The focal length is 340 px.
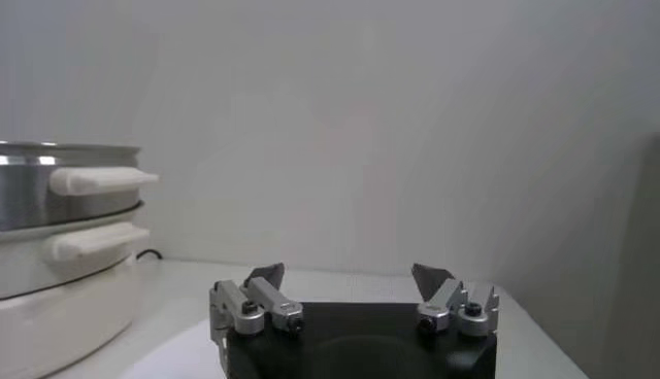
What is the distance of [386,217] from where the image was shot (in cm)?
62.2

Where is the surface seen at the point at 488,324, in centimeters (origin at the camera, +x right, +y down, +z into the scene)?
(6.5, 5.5, 14.3)

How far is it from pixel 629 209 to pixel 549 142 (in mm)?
176

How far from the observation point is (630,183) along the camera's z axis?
0.568 meters

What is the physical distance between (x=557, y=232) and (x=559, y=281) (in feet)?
0.296

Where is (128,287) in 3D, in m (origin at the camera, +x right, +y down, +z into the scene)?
(-0.239, 0.110, 0.395)

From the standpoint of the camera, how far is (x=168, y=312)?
45.1cm

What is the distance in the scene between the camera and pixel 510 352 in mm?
377

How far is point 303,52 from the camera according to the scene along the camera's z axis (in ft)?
2.000

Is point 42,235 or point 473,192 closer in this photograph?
point 42,235

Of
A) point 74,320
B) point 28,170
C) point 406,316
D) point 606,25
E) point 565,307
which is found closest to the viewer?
point 406,316

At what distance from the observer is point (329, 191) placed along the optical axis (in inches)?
24.78

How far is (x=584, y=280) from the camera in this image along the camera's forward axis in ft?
1.955

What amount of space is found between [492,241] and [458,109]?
0.240 m

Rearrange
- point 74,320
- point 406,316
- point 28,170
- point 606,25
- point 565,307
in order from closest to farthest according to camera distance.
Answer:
point 406,316 < point 28,170 < point 74,320 < point 606,25 < point 565,307

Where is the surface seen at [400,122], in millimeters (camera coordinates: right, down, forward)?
(117, -126, 600)

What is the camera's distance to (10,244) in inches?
10.84

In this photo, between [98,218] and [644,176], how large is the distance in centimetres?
78.2

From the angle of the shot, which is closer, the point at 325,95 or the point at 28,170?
the point at 28,170

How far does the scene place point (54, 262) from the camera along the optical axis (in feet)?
0.988

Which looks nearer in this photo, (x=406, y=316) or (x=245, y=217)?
(x=406, y=316)

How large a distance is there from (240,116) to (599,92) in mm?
616

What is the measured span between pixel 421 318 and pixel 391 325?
0.53 inches
